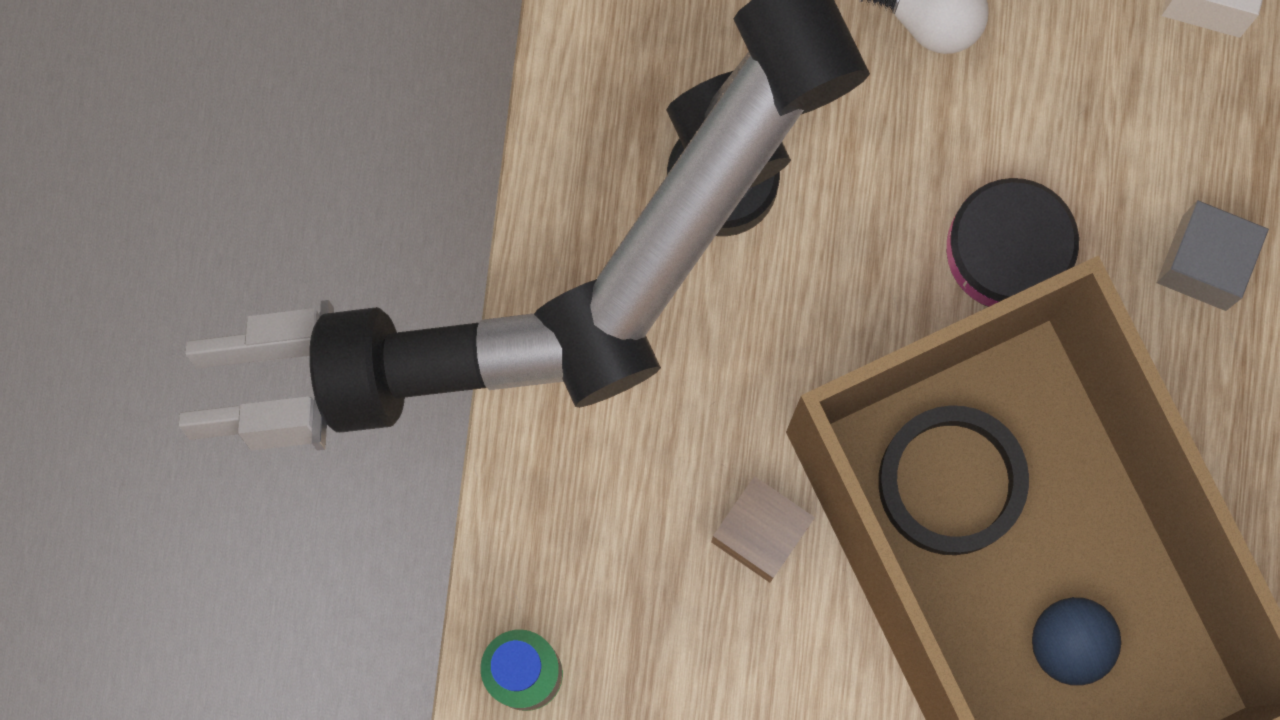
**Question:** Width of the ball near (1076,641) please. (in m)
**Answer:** Best guess: 0.06 metres.

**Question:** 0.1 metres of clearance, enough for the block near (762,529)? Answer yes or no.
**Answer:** yes

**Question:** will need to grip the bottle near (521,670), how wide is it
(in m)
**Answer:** Something like 0.05 metres.

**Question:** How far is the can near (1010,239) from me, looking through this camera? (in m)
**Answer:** Its depth is about 1.69 metres.

